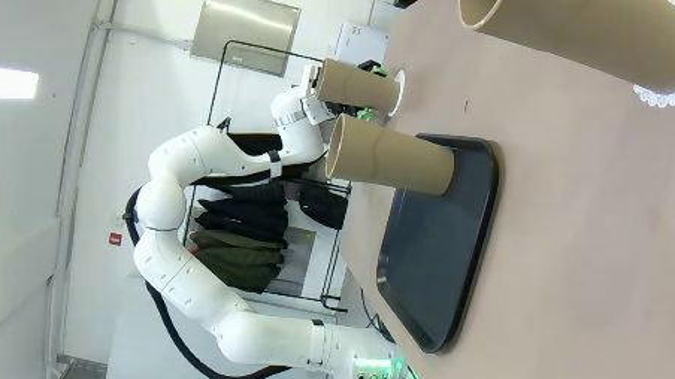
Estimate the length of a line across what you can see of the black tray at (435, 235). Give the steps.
Actual span ≈ 26.5 cm
Opposite edges: (410, 333), (462, 137)
Apparent span = √((462 − 410)² + (333 − 137)²) = 203 px
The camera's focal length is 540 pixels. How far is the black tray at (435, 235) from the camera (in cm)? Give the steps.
Depth = focal length × actual span ÷ apparent span = 540 × 26.5 ÷ 203 = 70.5 cm
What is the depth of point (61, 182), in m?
3.900
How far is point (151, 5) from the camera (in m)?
3.939
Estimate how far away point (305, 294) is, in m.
4.712
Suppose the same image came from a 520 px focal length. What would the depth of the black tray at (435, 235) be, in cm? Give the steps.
Depth = focal length × actual span ÷ apparent span = 520 × 26.5 ÷ 203 = 67.9 cm
